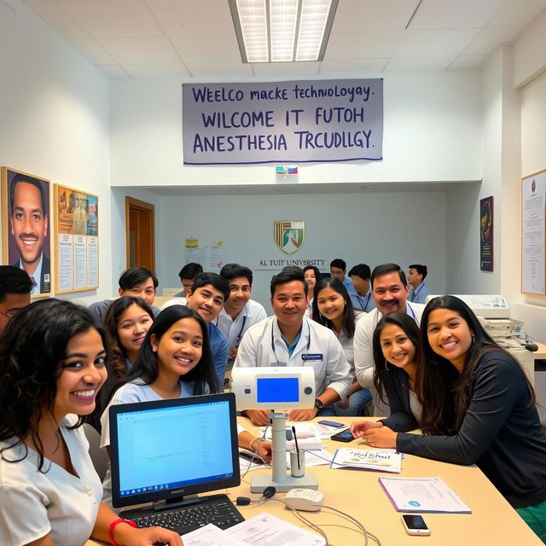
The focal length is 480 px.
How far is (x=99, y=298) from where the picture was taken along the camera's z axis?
4.57 metres

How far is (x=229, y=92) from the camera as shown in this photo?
188 inches

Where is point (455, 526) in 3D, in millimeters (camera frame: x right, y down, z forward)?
(509, 710, 1347)

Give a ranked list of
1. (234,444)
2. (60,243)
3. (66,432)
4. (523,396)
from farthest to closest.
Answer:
(60,243) > (523,396) > (234,444) > (66,432)

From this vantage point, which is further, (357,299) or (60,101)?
(357,299)

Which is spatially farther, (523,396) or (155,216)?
(155,216)

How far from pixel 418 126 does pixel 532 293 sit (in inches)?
75.2

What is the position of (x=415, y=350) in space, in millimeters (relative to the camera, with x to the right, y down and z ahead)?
(632, 341, 2129)

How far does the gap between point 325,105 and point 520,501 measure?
12.8 feet

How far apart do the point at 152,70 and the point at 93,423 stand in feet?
11.8

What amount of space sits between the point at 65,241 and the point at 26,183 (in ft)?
2.17

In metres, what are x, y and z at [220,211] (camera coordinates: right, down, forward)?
(-0.70, -0.83, 6.44)

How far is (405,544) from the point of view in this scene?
1.27m

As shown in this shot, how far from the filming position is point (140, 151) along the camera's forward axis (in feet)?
15.8

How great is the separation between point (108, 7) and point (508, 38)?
3.19 m

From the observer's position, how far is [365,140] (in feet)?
15.5

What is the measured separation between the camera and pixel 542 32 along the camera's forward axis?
3605 mm

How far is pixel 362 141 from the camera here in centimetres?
472

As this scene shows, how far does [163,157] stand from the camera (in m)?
4.81

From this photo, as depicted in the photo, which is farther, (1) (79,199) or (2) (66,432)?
(1) (79,199)

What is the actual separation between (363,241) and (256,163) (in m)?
2.18

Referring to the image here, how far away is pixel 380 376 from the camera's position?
2.26 metres

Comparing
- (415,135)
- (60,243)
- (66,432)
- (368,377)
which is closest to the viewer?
(66,432)
